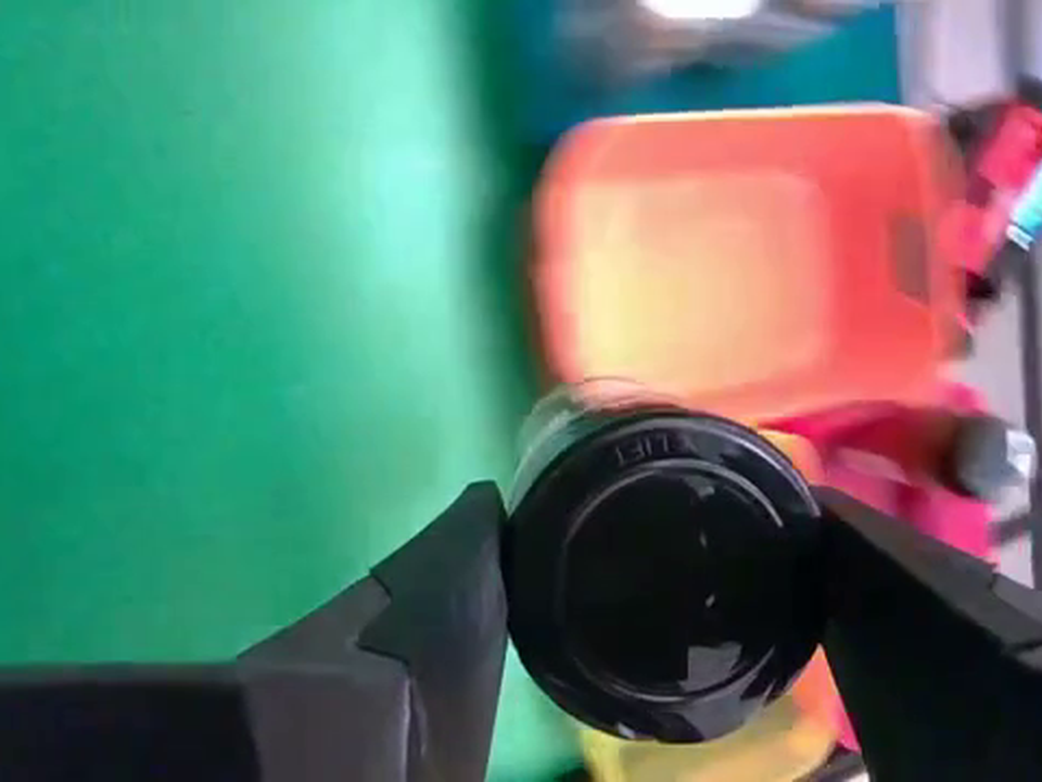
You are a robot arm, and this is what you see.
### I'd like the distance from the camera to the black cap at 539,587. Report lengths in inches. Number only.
3.6

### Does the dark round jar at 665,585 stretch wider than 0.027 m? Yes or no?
yes

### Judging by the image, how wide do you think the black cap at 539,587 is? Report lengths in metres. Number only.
0.042

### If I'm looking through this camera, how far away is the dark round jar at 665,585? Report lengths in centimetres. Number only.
9.1

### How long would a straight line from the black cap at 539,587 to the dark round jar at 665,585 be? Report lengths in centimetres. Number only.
1.6

